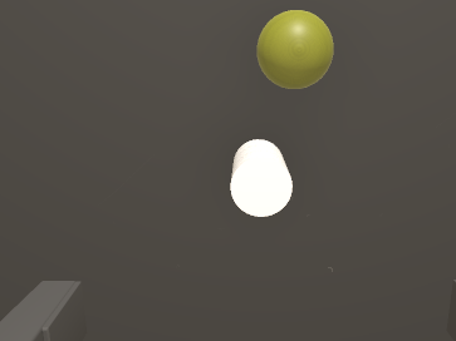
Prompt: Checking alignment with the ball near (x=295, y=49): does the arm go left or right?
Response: Easy: right.

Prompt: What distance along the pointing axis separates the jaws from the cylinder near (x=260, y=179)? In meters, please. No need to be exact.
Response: 0.12 m.

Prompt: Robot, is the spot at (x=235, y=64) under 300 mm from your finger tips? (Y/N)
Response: Y

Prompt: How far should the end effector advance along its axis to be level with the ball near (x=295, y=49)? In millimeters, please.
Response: 131 mm.

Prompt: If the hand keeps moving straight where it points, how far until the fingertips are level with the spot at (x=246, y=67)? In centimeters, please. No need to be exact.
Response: Looks like 17 cm.

